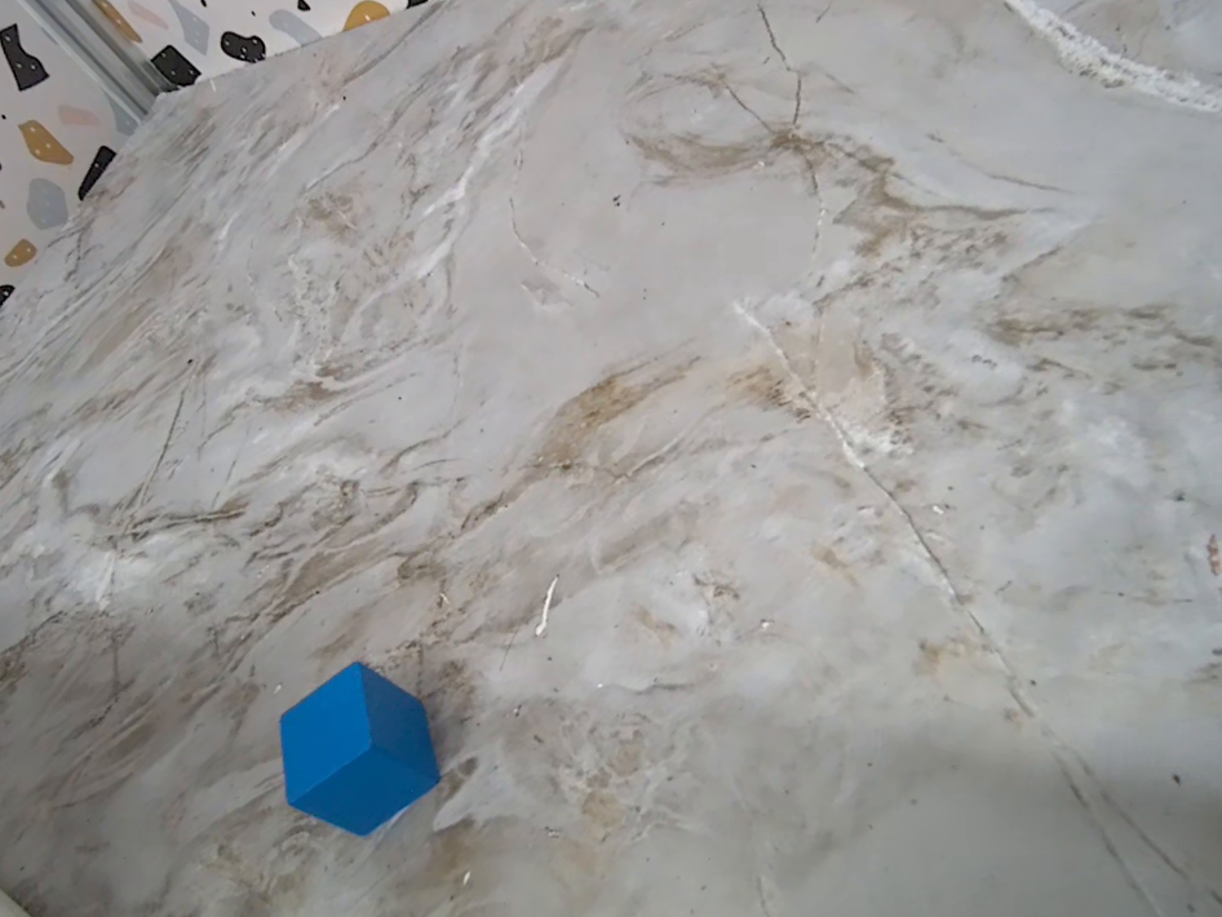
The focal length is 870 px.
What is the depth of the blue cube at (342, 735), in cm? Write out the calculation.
Physical span ≈ 4.0 cm
Opposite edges: (311, 693), (398, 811)
Span in the image = √((398 − 311)² + (811 − 693)²) = 147 px
Distance = focal length × physical span ÷ span in the image = 870 × 4.0 ÷ 147 = 23.7 cm
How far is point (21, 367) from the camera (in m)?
0.581
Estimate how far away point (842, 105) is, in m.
0.331
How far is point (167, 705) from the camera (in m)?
0.333
